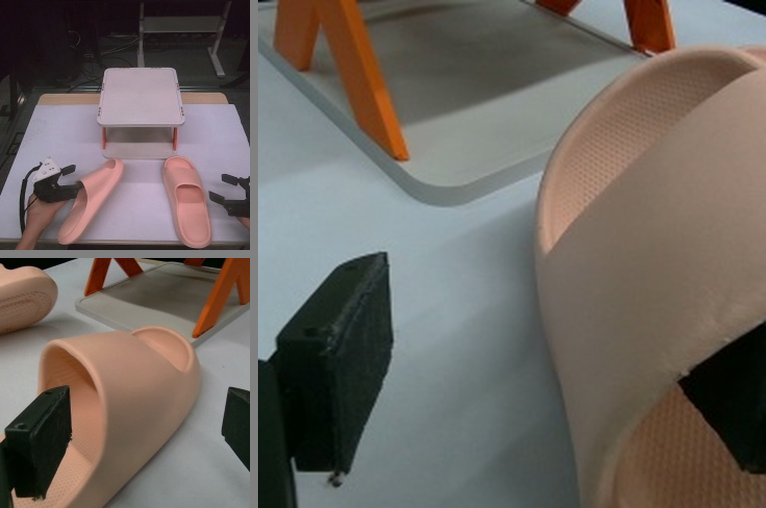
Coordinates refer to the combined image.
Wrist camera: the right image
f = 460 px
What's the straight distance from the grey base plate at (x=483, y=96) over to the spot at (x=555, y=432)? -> Roughly 208 mm.
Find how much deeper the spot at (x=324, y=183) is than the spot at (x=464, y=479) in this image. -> Roughly 82 mm.
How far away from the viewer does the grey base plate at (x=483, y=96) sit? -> Roughly 284 mm.
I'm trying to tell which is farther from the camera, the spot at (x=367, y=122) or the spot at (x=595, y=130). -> The spot at (x=367, y=122).
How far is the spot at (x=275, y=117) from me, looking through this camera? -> Roughly 251 mm.
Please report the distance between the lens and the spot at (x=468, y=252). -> Roughly 200 mm.
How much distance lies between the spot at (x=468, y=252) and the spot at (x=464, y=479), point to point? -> Roughly 94 mm.
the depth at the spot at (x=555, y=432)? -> Roughly 150 mm.
